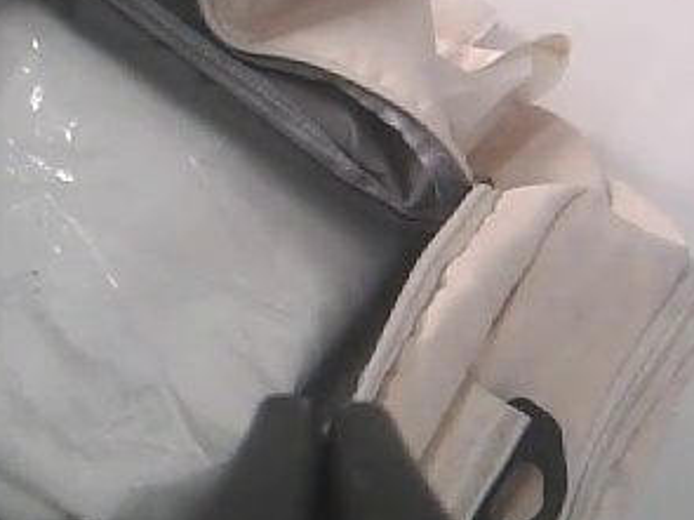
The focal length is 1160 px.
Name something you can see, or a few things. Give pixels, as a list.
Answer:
- black D-ring (514,478)

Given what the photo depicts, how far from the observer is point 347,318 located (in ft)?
1.464

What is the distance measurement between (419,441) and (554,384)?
0.047 m

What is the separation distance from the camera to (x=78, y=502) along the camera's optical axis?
0.374 metres

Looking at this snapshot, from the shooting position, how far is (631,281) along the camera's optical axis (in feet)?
1.205

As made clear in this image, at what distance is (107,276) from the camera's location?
0.427 m

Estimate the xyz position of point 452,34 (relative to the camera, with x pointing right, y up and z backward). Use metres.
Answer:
(0.058, 0.123, -0.625)

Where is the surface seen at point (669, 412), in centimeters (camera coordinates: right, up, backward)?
(10.2, -4.8, -37.5)

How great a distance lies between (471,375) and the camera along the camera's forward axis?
34.4cm

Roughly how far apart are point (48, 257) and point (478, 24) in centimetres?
30.5

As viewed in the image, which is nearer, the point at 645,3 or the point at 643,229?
the point at 643,229

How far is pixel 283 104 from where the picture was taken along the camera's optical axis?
447 mm

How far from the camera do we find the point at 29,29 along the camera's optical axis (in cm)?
48.1

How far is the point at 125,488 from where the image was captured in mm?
381

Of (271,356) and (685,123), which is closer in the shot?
(271,356)

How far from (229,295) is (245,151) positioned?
0.220 feet

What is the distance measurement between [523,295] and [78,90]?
218mm

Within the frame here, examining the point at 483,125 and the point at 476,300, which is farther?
the point at 483,125
